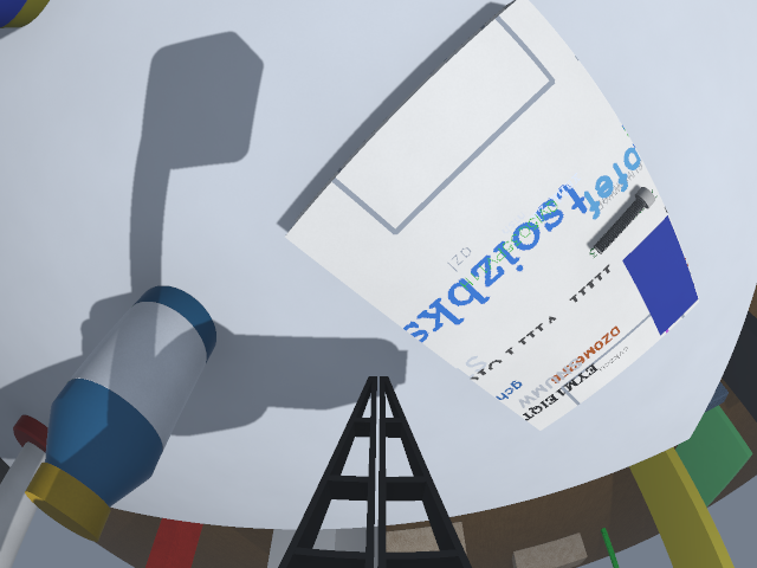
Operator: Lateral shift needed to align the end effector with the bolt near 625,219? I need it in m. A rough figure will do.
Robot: Right: 0.09 metres
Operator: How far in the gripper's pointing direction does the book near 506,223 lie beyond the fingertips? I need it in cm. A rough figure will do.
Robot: ~1 centimetre
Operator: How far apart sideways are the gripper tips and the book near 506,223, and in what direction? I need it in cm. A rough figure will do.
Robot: Right: 5 centimetres
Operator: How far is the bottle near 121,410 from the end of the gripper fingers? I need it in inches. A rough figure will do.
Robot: ~4 inches
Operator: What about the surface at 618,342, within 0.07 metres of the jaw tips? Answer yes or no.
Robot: No
